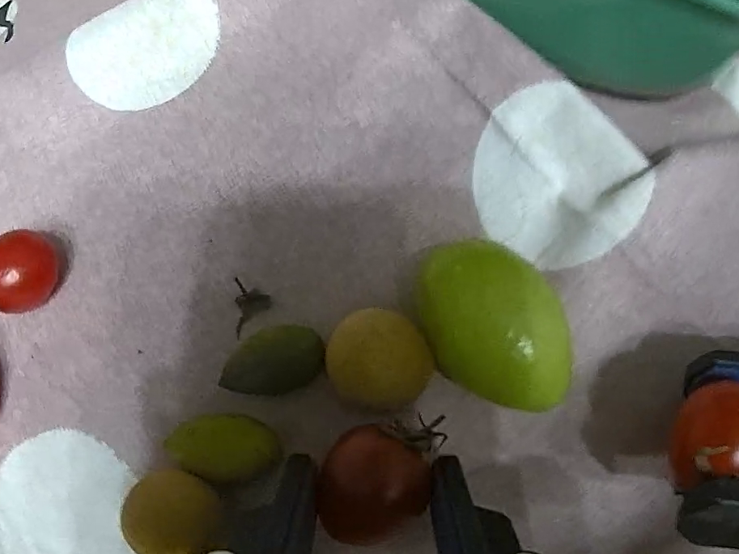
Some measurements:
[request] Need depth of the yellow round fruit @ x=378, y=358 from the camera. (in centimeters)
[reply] 12.4 cm
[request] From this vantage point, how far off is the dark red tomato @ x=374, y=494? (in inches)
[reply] 4.2 in
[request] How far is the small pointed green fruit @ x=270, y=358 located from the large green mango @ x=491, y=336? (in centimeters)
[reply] 5.7 cm
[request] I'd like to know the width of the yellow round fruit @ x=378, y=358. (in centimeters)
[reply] 2.6 cm
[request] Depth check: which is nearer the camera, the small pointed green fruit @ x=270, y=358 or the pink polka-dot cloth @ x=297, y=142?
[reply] the small pointed green fruit
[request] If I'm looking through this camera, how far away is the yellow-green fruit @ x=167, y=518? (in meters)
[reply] 0.110 m
